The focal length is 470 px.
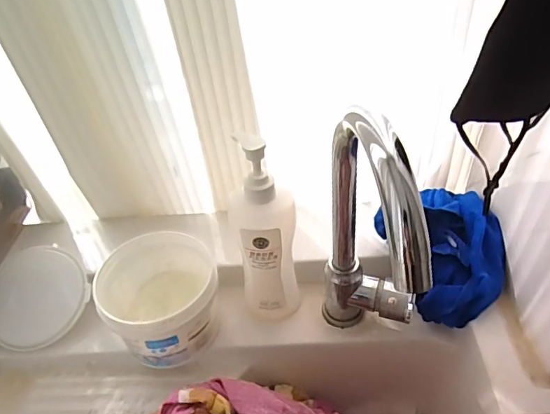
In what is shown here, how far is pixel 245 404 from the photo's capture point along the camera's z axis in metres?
0.43

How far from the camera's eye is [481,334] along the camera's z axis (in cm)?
48.5

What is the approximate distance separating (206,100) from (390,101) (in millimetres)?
213

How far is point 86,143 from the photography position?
0.55 meters

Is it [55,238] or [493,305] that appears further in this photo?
[55,238]

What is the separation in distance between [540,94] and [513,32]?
0.04 meters

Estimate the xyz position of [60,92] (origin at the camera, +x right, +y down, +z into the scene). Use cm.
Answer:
(-22.4, -12.0, 49.1)

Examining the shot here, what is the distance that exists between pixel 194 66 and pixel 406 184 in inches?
11.44

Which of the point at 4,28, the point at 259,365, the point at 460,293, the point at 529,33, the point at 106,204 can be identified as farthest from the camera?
the point at 106,204

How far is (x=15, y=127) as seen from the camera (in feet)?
1.88

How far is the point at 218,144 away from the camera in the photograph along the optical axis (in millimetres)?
557

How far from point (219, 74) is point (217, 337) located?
29.4 cm

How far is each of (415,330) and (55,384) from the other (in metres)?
0.41

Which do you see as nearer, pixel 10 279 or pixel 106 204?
pixel 10 279

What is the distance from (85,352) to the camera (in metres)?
0.55

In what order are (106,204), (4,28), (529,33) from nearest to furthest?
(529,33) → (4,28) → (106,204)

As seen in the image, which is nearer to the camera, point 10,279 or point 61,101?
point 61,101

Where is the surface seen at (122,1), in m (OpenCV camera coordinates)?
(-0.141, -0.191, 0.438)

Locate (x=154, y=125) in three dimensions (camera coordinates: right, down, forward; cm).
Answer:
(-13.8, -9.3, 54.0)

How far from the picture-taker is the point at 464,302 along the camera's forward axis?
487mm

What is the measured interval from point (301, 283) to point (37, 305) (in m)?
0.32

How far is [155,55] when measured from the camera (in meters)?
0.49

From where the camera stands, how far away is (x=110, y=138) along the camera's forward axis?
550mm
